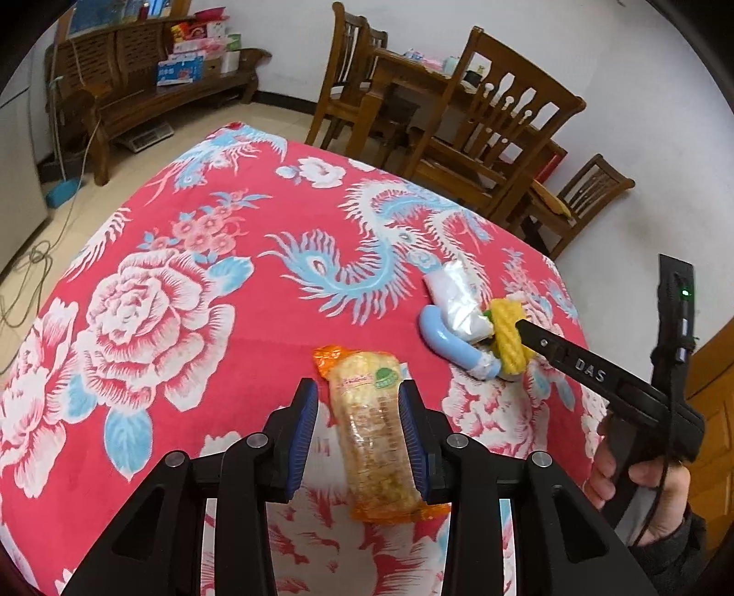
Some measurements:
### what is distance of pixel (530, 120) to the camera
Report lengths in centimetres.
Around 62.2 centimetres.

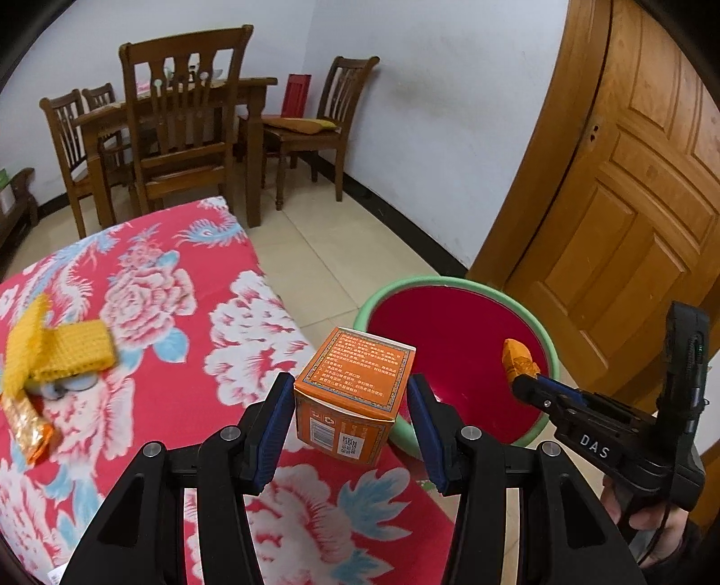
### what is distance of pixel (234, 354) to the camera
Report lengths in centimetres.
Around 20.5 centimetres.

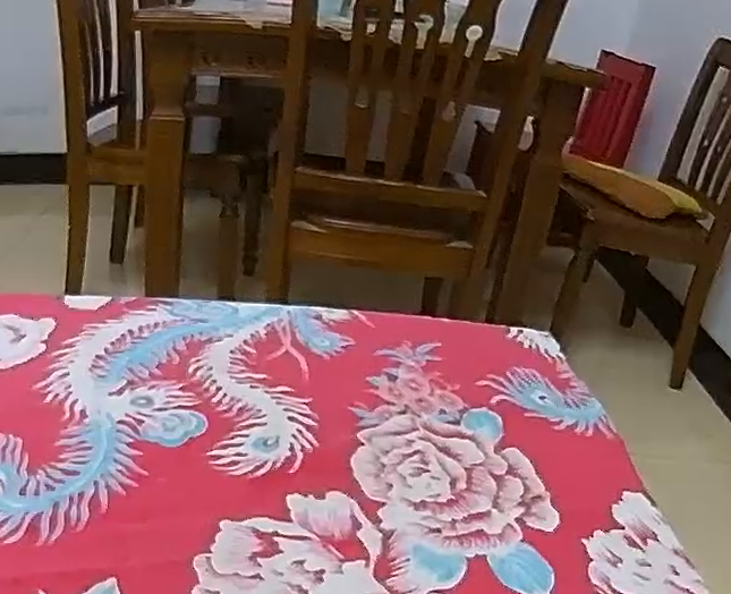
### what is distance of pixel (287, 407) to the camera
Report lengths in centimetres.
Around 42.0 centimetres.

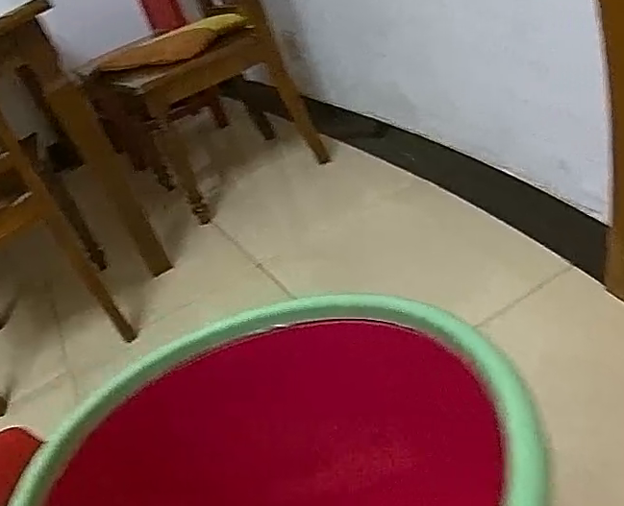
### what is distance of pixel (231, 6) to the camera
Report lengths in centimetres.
Around 160.9 centimetres.

